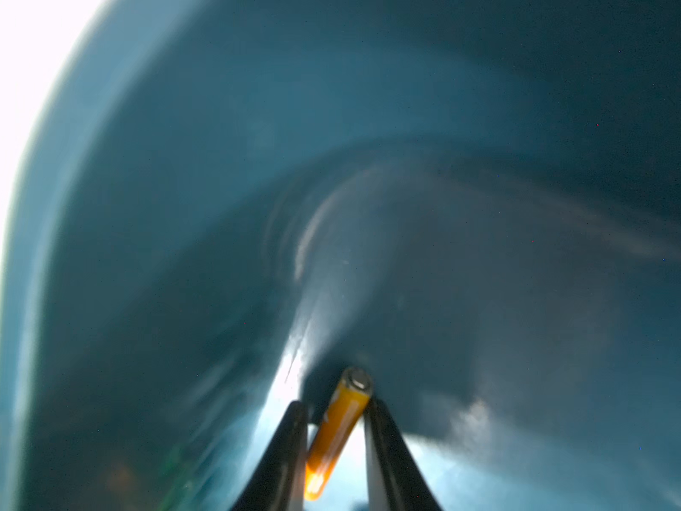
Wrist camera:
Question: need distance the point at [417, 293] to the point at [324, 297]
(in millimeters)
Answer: roughly 27 millimeters

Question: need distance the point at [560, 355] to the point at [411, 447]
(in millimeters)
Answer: roughly 50 millimeters

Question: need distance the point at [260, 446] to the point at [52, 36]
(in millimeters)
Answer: roughly 136 millimeters

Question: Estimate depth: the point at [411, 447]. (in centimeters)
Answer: Maybe 9.2 centimeters.

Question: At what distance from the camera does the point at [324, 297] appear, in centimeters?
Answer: Close to 8.6 centimeters.

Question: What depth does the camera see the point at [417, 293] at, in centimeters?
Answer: It's 8.2 centimeters away.

